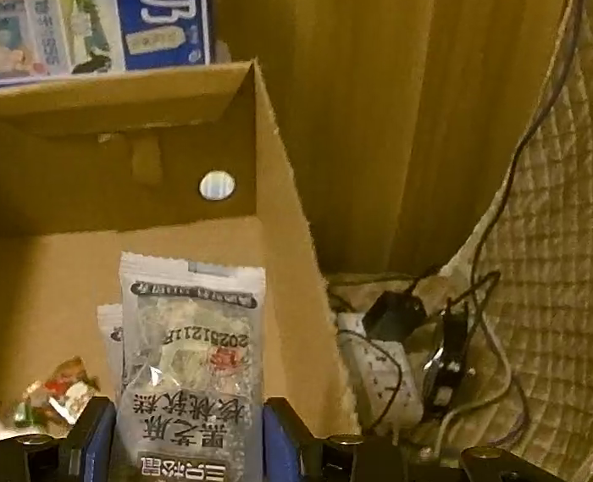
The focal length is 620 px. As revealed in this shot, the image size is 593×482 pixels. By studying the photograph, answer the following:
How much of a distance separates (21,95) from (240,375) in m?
0.31

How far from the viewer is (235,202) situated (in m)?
0.46

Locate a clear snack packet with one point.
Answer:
[192, 403]

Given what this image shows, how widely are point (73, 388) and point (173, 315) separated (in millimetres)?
221

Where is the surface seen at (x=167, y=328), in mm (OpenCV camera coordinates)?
(-29, 20, 141)

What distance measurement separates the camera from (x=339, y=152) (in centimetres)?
85.5

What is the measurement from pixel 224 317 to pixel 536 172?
694 millimetres

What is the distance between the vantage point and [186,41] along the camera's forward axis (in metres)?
0.60

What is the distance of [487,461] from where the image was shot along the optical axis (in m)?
0.09

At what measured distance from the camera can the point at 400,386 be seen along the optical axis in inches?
27.82

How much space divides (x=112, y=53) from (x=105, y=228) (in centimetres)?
24.2

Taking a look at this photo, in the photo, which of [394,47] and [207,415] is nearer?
[207,415]

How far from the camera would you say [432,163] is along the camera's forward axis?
2.944ft

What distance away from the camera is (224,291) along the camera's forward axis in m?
0.15

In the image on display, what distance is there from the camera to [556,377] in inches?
27.38

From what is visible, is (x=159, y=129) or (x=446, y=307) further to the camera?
(x=446, y=307)

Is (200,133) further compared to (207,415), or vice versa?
(200,133)

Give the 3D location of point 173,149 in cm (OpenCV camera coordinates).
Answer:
(-8.2, -6.2, 42.1)
